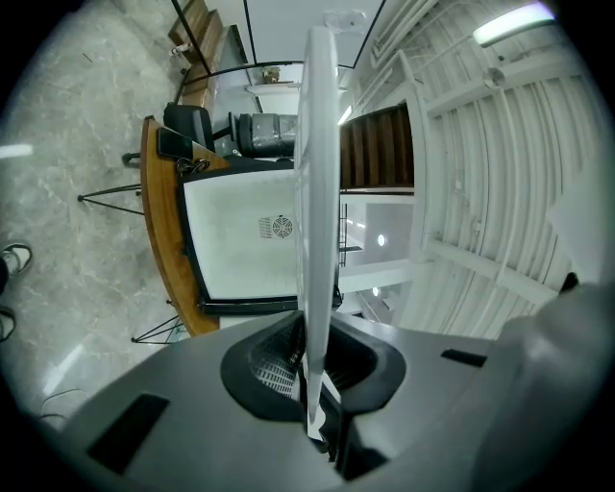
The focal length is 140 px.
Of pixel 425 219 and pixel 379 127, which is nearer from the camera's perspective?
pixel 425 219

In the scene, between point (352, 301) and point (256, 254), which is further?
point (352, 301)

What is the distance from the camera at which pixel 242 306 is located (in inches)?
15.79

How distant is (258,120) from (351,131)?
5.170 feet

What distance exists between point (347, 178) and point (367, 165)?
0.429 metres

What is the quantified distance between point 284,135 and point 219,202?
7.079ft

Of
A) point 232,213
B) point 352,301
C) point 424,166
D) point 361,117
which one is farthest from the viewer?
point 352,301

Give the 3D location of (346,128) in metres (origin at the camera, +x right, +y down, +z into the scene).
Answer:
(0.689, -2.084, 2.198)

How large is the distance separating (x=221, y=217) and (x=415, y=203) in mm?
2022

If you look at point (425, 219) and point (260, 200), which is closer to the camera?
point (260, 200)

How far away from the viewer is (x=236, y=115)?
5.821ft

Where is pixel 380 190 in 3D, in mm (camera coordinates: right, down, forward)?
(1176, -854, 2174)

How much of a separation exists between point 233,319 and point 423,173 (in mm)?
2140

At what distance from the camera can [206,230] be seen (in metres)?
0.422

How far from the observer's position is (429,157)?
4.030ft

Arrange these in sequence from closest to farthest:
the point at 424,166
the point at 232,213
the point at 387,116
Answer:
the point at 232,213 < the point at 424,166 < the point at 387,116

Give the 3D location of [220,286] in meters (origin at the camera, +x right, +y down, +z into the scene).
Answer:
(-0.301, 0.152, 0.442)

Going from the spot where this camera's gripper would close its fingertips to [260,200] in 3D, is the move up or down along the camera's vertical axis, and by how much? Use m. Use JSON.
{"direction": "up", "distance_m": 0.220}

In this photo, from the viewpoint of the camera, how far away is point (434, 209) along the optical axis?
1396mm

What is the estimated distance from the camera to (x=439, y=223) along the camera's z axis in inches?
57.20

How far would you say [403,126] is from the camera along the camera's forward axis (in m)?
1.477

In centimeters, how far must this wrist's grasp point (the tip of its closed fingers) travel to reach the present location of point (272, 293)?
36.9

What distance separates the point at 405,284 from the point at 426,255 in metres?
0.517

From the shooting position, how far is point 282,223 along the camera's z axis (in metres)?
0.572

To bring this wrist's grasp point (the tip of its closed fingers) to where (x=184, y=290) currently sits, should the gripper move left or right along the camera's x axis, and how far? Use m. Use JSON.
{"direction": "left", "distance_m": 0.381}

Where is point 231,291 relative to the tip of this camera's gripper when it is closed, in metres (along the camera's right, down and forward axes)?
(-0.265, 0.110, 0.327)

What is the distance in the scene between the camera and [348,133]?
219.7 cm
